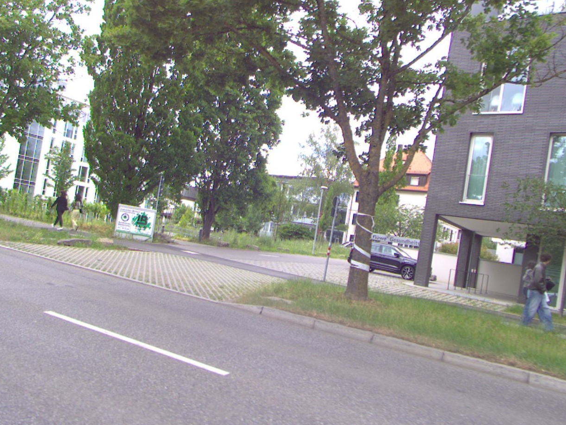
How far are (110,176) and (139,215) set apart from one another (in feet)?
9.68

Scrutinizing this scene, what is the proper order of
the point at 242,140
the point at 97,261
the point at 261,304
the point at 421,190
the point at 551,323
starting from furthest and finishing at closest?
the point at 421,190 > the point at 242,140 > the point at 97,261 > the point at 551,323 > the point at 261,304

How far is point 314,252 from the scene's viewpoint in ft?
111

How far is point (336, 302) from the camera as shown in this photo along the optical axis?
8711 mm

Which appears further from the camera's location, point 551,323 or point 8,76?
point 8,76

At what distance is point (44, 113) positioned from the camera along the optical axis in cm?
1815

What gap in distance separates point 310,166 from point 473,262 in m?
29.5

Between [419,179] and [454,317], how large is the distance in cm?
5583

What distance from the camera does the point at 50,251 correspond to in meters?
12.6

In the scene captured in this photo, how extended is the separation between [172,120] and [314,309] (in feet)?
53.0

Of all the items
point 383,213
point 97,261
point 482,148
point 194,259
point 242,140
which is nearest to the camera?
point 97,261

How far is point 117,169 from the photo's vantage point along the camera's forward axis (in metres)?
22.2

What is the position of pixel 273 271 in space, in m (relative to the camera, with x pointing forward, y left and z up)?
(16.83, 0.39, -2.10)

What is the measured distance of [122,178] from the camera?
72.4 feet

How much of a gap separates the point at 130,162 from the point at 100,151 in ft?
6.31

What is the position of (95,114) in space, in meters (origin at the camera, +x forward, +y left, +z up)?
(22.13, 9.22, 4.62)

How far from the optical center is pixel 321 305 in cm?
854

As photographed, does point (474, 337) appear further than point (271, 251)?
No

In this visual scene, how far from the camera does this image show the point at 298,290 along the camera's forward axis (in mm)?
10451

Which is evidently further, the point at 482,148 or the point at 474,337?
the point at 482,148

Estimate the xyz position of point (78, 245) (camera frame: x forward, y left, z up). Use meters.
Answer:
(14.52, 6.67, -1.02)

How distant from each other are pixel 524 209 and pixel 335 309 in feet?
28.6

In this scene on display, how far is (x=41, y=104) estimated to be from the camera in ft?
61.0
